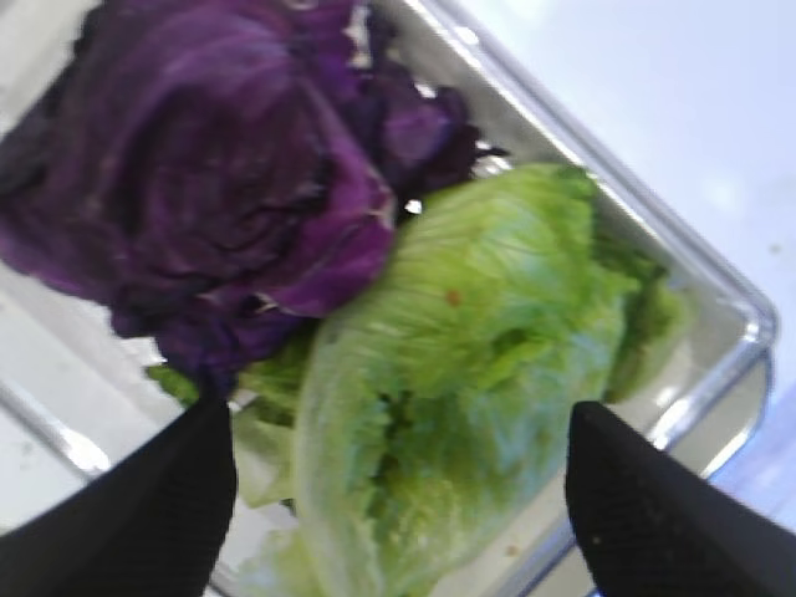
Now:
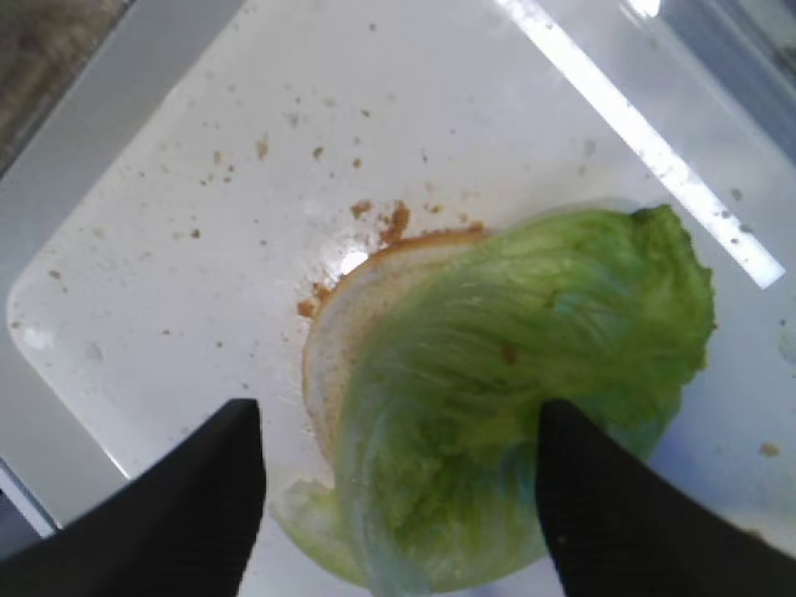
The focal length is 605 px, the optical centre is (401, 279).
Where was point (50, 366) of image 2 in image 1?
out of view
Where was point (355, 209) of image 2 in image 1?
out of view
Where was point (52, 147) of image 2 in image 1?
out of view
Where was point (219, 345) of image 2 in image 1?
out of view
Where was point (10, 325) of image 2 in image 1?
out of view
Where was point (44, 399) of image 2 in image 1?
out of view
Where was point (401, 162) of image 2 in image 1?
out of view
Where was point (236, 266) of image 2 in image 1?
out of view
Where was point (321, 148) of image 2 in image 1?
out of view
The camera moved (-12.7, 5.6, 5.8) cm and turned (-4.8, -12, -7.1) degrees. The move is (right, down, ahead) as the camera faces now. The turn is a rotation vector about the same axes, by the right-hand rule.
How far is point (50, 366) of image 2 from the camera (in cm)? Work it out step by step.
Same point in image 1: out of view, so can't triangulate
Depth ≈ 20.7 cm
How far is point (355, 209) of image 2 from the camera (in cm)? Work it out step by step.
Same point in image 1: out of view, so can't triangulate
Depth ≈ 17.3 cm
